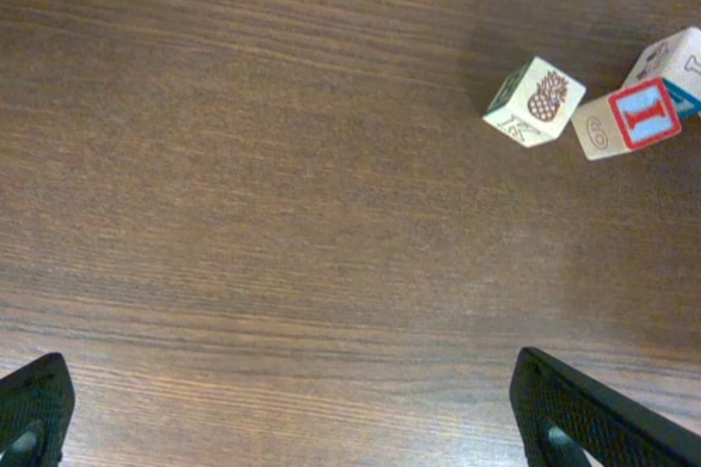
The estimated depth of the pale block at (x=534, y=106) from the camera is 0.22 metres.
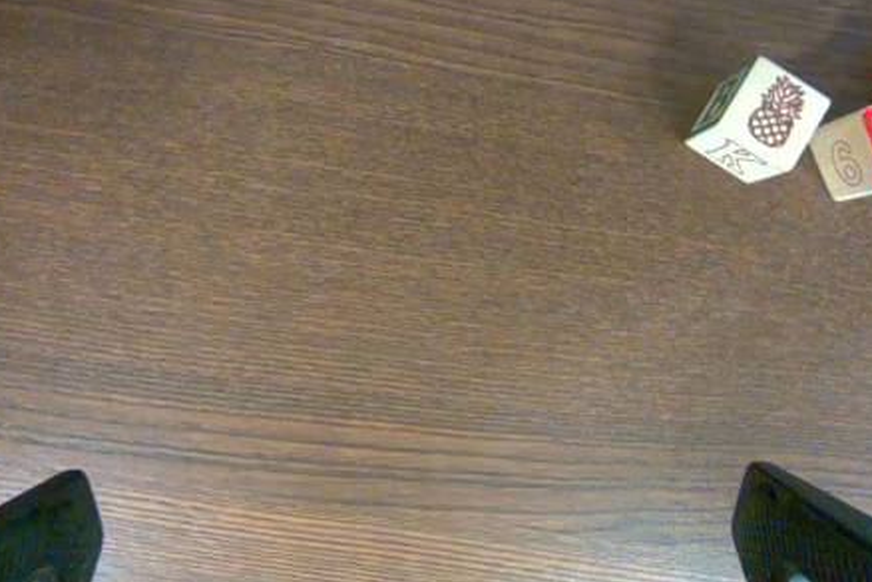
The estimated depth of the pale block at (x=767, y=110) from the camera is 0.22 metres.
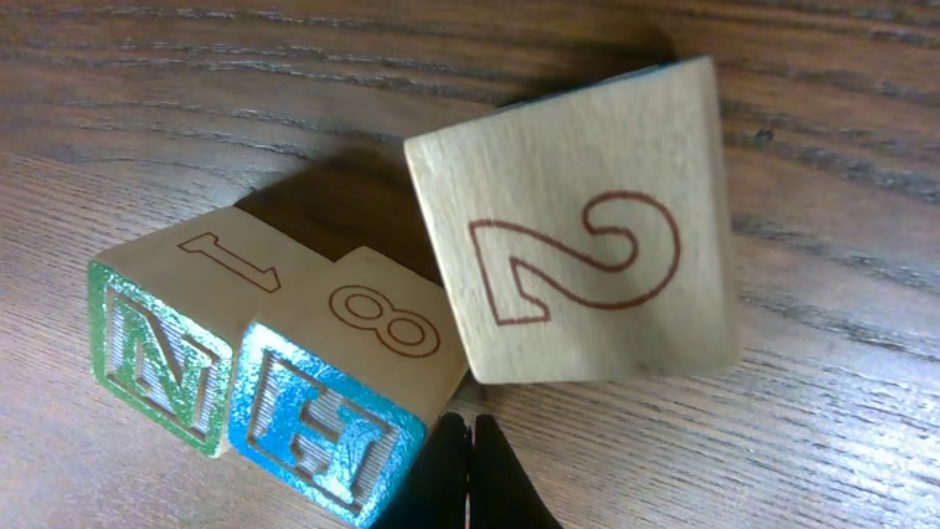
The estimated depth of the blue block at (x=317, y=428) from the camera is 0.07 metres.
